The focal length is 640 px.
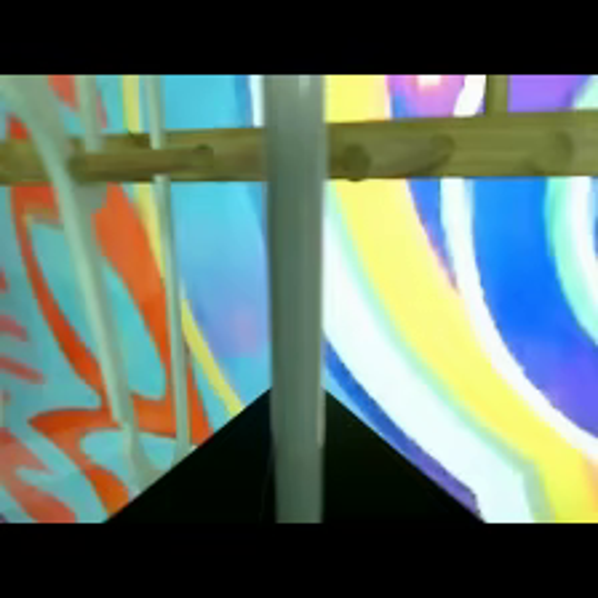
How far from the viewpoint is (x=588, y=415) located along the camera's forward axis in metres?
0.215

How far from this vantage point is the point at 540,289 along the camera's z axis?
0.711 ft

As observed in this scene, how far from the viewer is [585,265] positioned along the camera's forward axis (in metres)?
0.210

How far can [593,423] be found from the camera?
0.214 meters
